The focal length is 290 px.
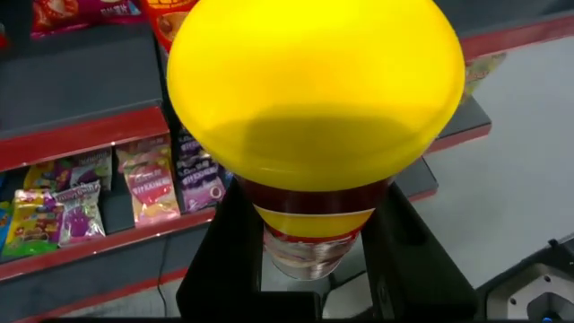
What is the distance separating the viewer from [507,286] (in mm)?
427

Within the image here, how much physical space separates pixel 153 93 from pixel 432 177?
3.907 feet

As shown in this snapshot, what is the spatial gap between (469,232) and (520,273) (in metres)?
0.86

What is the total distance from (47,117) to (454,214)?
1342 millimetres

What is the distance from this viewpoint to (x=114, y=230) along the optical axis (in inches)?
28.61

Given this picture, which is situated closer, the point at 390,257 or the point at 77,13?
the point at 390,257

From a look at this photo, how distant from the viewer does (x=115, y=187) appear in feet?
2.53

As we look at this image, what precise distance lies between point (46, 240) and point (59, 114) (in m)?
0.49

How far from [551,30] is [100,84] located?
0.72 metres

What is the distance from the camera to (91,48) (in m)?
0.43

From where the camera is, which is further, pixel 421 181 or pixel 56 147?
pixel 421 181

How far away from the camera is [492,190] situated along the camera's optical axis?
1.23 metres

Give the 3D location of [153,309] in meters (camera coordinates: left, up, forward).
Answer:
(0.488, -0.529, 1.083)

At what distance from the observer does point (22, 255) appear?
0.68m

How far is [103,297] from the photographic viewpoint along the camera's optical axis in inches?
40.25

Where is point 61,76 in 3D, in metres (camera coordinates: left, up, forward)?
(0.311, 0.124, 0.405)

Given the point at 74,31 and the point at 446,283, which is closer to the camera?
the point at 446,283

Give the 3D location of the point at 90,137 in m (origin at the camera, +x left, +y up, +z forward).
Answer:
(0.257, 0.038, 0.385)

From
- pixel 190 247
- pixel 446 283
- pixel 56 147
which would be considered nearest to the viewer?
pixel 446 283

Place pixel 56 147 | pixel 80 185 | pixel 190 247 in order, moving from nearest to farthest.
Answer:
pixel 56 147 → pixel 80 185 → pixel 190 247

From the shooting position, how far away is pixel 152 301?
3.571 feet

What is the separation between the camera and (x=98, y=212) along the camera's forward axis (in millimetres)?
720

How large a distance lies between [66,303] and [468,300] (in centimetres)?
131.3
